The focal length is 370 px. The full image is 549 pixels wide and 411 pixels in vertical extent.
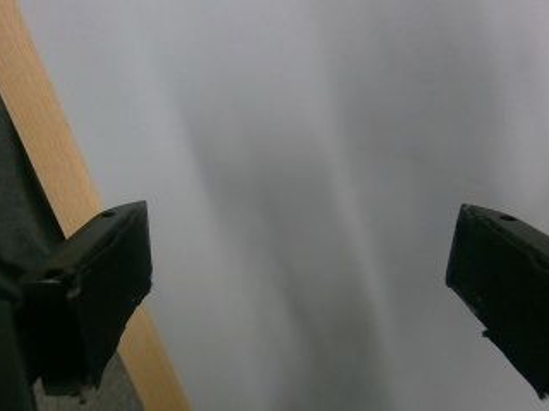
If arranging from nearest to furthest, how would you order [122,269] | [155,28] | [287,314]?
[122,269]
[155,28]
[287,314]

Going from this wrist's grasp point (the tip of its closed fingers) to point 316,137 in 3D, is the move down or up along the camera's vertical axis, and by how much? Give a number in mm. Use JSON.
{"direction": "up", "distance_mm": 33}

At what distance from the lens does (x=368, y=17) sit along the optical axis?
0.140m

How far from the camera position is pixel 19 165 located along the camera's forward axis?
0.189 metres

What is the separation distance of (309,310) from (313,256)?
2.5 centimetres

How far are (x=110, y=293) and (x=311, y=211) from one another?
3.95 inches

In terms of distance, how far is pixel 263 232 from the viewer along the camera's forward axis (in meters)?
0.154

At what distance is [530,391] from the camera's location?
0.167 m

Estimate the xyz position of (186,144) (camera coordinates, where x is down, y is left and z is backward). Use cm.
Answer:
(-2.4, 3.5, -14.8)

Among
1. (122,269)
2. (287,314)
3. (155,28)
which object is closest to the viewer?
(122,269)

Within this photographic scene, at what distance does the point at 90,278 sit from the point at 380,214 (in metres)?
0.120

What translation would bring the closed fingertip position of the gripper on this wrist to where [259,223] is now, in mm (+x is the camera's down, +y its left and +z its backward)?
(1, 11, -41)

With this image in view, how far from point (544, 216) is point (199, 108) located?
0.145 m

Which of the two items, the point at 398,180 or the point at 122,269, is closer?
the point at 122,269

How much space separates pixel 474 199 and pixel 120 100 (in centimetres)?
14.6

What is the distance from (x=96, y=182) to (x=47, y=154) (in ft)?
0.101

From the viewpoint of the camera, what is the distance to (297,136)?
14.8 centimetres

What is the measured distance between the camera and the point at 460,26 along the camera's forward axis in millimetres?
140

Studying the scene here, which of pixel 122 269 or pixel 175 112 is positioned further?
pixel 175 112

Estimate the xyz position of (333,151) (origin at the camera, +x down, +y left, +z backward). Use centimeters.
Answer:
(-2.1, -2.3, -14.9)

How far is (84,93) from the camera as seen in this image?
0.143m

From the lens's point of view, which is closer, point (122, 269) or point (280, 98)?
point (122, 269)

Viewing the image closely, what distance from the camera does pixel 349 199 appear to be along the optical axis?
152 mm

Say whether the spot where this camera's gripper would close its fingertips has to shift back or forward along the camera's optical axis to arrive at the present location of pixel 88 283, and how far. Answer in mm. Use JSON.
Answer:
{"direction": "back", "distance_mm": 56}

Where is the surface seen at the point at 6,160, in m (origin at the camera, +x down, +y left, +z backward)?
(-0.024, 0.141, -0.189)

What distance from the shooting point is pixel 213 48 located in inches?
5.58

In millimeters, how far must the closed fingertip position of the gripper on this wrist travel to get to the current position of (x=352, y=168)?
50
